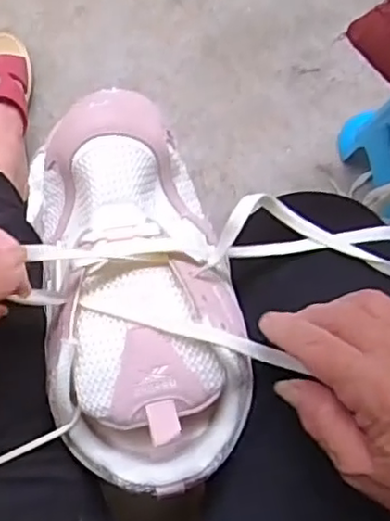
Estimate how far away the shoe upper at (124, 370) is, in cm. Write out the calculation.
Opposite edges: (119, 89), (160, 494)
True size ≈ 23.5 cm
Size in the image = sqrt((160 - 119)^2 + (494 - 89)^2) = 407 px
Focal length ≈ 670 px
Depth = focal length * true size / size in the image = 670 * 23.5 / 407 = 38.7 cm
